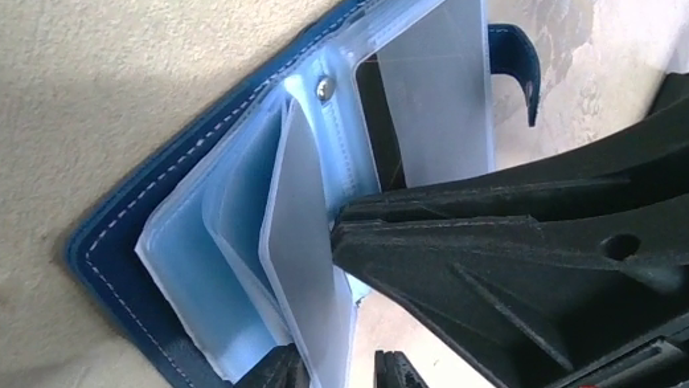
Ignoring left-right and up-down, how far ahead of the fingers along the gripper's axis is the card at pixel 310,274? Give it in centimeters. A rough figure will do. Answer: Approx. 2 centimeters
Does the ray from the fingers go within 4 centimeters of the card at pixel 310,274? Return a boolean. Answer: True
